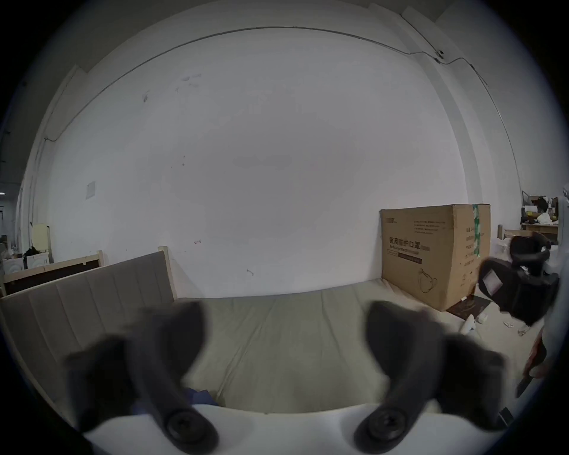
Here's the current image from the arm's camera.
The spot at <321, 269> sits 1076 mm from the camera.
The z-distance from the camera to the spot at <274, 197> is 1044 mm.
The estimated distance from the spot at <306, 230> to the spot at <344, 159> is 561 mm.
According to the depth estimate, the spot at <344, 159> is 1053 mm from the camera.
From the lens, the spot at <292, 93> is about 1009 mm away.
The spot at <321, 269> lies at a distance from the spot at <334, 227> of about 290 mm.
